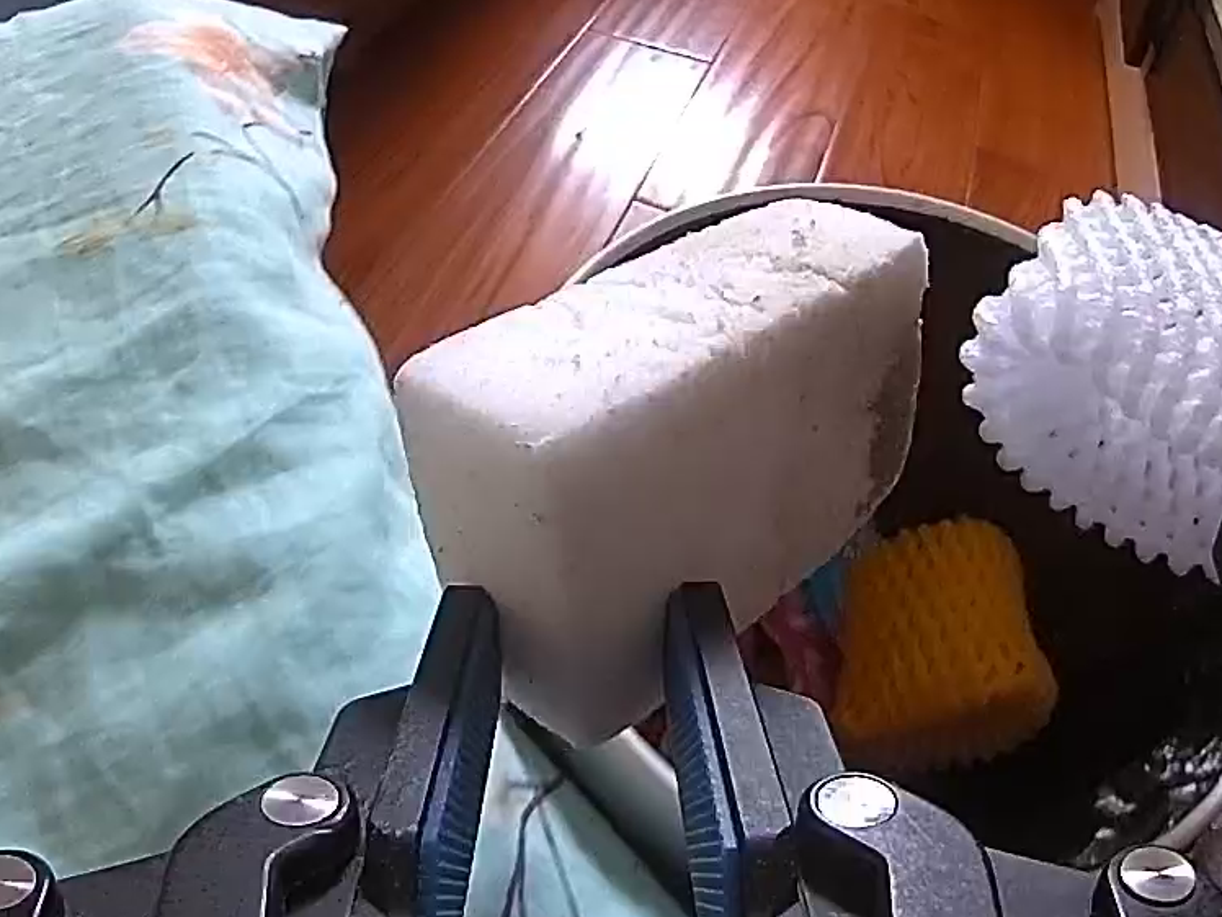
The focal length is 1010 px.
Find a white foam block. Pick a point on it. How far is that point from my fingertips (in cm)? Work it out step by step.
Where the fingertips would meet: at (569, 622), depth ~ 13.1 cm
White foam block: at (670, 430), depth ~ 10.6 cm
Ahead = object depth - fingertip depth = 10.6 - 13.1 = -2.5 cm
Right of the fingertips ~ 1.1 cm
Down from the fingertips ~ -2.7 cm
Total distance = sqrt(ahead**2 + right**2 + down**2) = sqrt((-2.5)**2 + 1.1**2 + (-2.7)**2) = 3.8 cm
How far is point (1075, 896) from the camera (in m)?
0.068
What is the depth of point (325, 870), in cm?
7.3
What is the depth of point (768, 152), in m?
1.076
